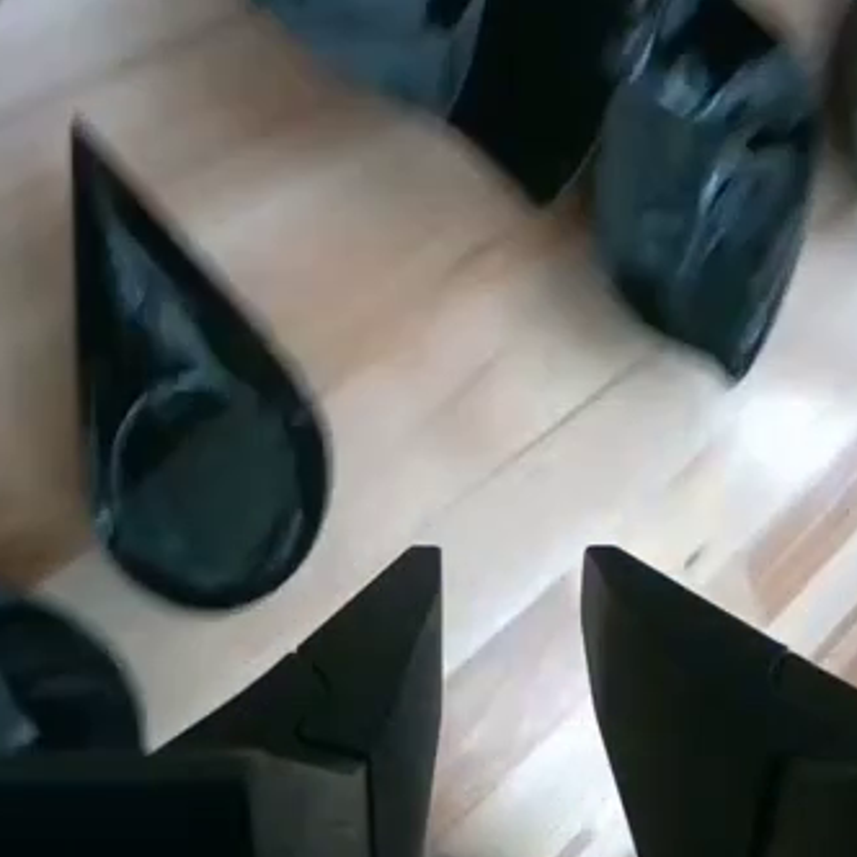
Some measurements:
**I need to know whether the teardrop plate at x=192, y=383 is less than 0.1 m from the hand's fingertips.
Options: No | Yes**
Yes

